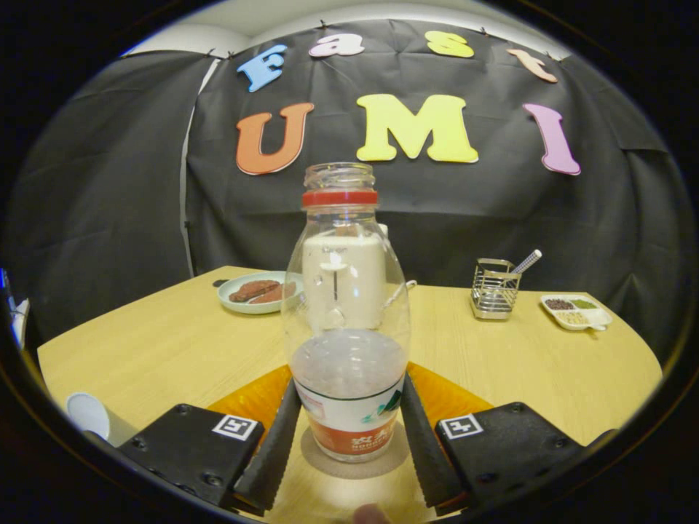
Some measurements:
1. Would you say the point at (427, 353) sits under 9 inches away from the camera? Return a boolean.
False
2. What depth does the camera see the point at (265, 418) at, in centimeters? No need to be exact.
8 centimeters from the camera.
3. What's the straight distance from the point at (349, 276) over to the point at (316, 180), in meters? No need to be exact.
Roughly 0.05 meters in a straight line.
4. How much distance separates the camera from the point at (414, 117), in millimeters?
Somewhere near 556 millimeters.
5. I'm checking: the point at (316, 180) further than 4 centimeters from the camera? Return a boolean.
True
